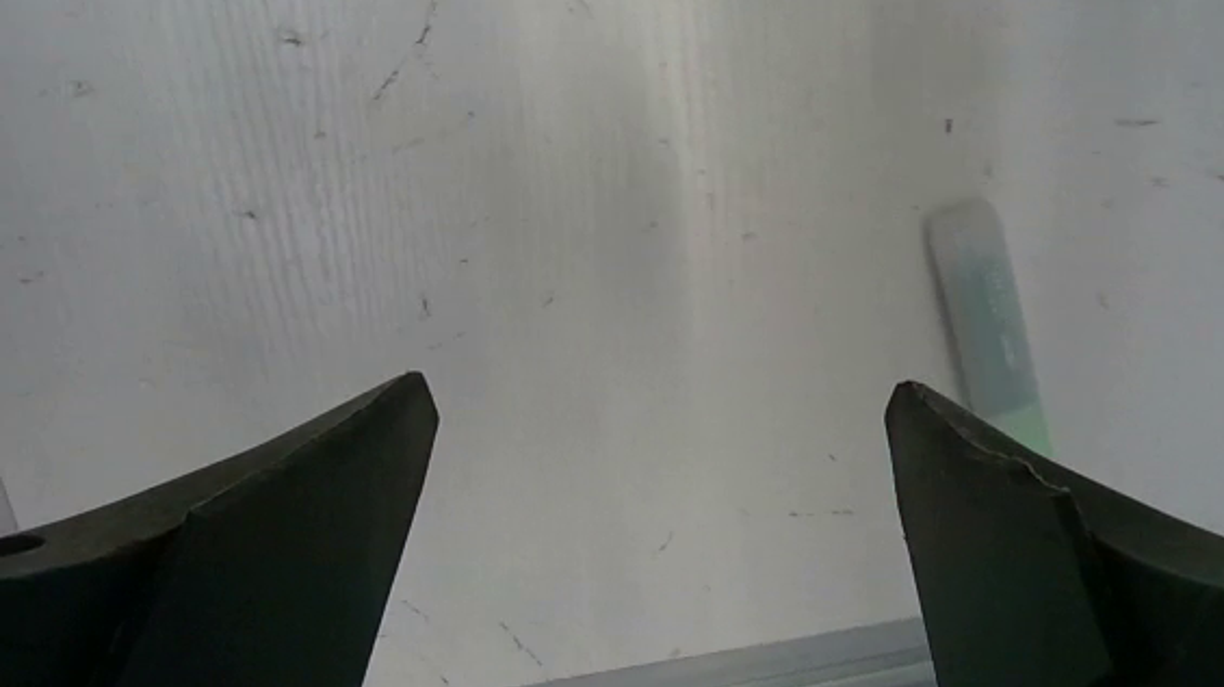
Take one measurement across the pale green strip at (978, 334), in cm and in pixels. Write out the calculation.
Real span ~ 2.9 cm
Edge pixels: (947, 341), (1024, 324)
Span in pixels = sqrt((1024 - 947)**2 + (341 - 324)**2) = 79 px
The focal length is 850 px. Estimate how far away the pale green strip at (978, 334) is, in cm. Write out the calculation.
Distance from the camera = focal length * real span / span in pixels = 850 * 2.9 / 79 = 31.2 cm
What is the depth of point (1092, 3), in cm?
26.8
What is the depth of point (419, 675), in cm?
30.1
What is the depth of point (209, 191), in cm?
23.8
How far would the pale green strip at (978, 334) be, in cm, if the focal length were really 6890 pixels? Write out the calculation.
Distance from the camera = focal length * real span / span in pixels = 6890 * 2.9 / 79 = 252.9 cm
